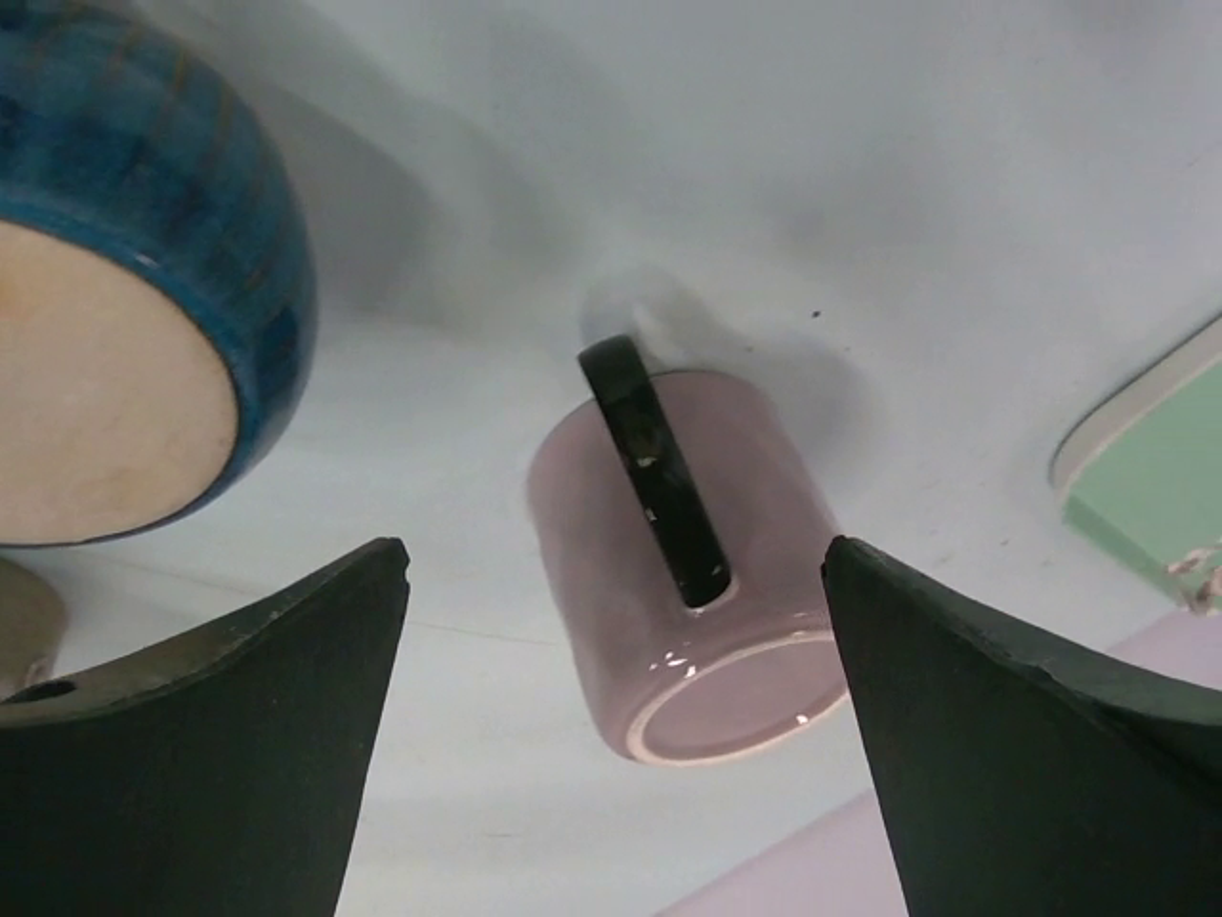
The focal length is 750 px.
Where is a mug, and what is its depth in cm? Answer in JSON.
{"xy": [684, 553], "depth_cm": 16.9}
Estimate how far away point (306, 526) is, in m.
0.230
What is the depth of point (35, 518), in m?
0.124
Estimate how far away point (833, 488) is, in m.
0.292
